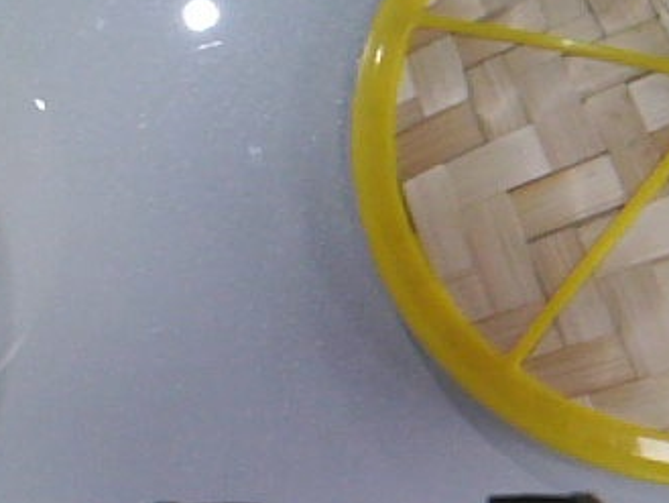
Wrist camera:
1. How much extra distance from the camera does pixel x=41, y=229 have compared with pixel x=574, y=115? Tell me briefly.
By about 1.9 in.
2. In the actual world, pixel x=535, y=180 is how far from pixel x=574, y=115? Tell me briefly.
I'd say 0.9 in.
3. If you measured straight from pixel x=558, y=88 to pixel x=41, y=229 with a ruler, what would you get? Tell me briefly.
Close to 6.9 in.
4. Need depth of pixel x=535, y=180 from the camera. Tell me briefly.
I'd say 11.6 in.
5. For this image, determine the depth of pixel x=419, y=1. Tell me briefly.
Approximately 12.8 in.
6. From this vantage point, how far off is pixel x=558, y=88? Tell me briefly.
Around 11.7 in.
